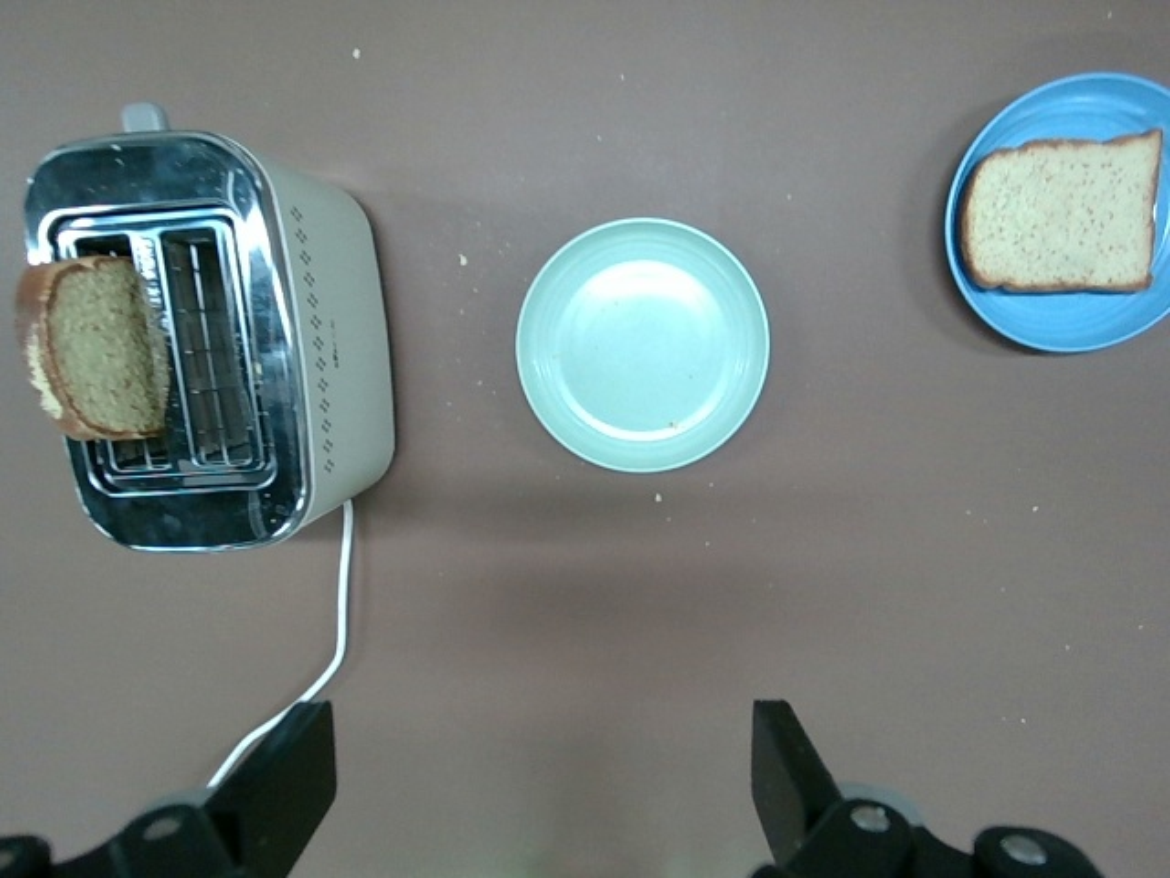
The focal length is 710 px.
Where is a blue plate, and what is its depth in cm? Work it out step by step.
Position in the image: (1090, 105)
Opposite edges: (1057, 81), (1057, 350)
Span in the image = 350 − 81 = 269 px
Real span ≈ 19.6 cm
Distance from the camera = focal length × real span / span in the image = 710 × 19.6 / 269 = 51.7 cm
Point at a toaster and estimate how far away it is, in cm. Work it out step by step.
Position in the image: (253, 256)
Opposite edges: (176, 131), (260, 543)
Span in the image = √((260 − 176)² + (543 − 131)²) = 420 px
Real span ≈ 24.3 cm
Distance from the camera = focal length × real span / span in the image = 710 × 24.3 / 420 = 41.1 cm
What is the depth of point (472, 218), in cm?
57.2
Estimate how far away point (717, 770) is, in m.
0.644
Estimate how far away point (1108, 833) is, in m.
0.634
